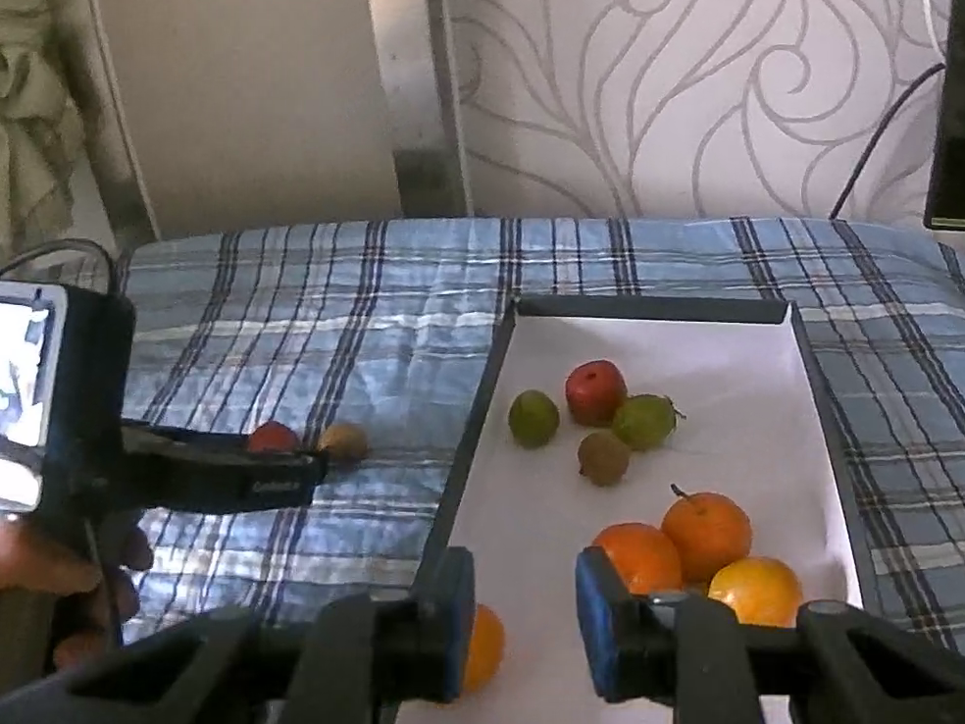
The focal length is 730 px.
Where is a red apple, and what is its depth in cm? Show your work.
Location: (592, 388)
Endpoints: (565, 393), (626, 393)
Size in pixels = 626 − 565 = 61 px
Actual size ≈ 3.2 cm
Depth = focal length × actual size / size in pixels = 730 × 3.2 / 61 = 38.3 cm
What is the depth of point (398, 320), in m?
0.509
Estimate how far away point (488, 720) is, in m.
0.257
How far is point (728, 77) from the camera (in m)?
0.628
